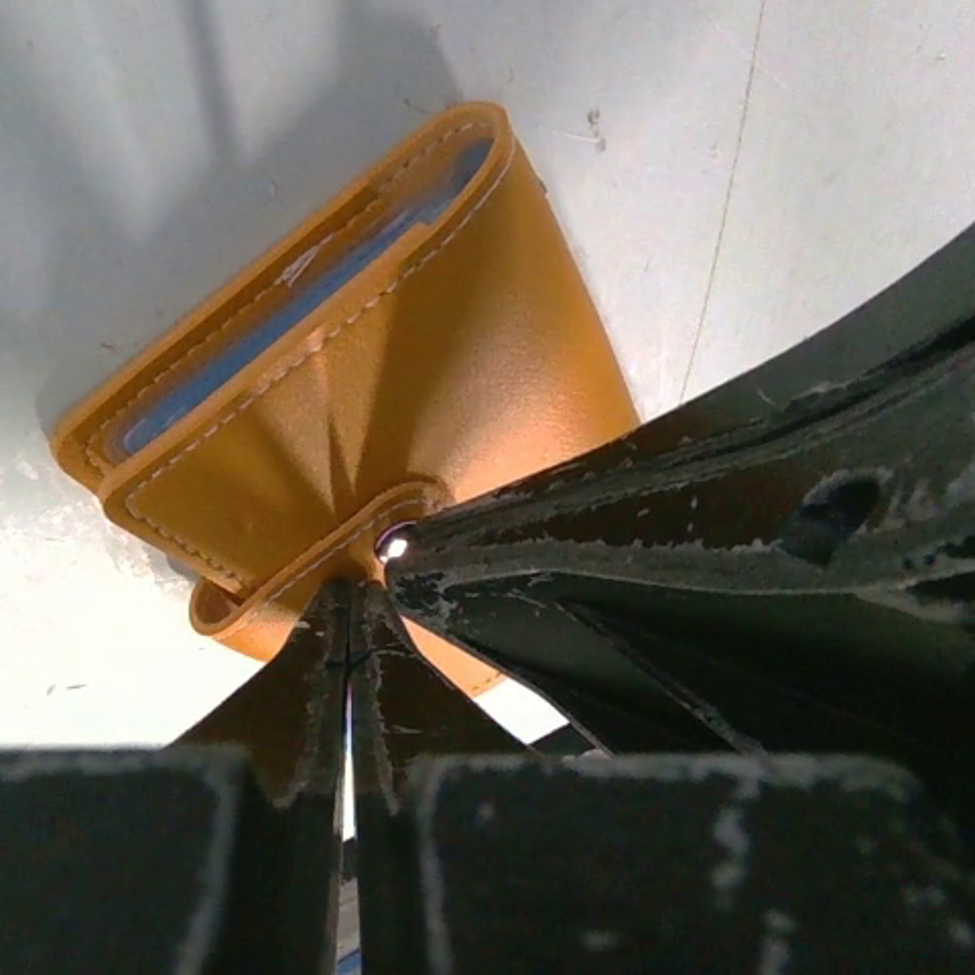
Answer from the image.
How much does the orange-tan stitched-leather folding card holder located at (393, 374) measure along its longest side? 7.5 cm
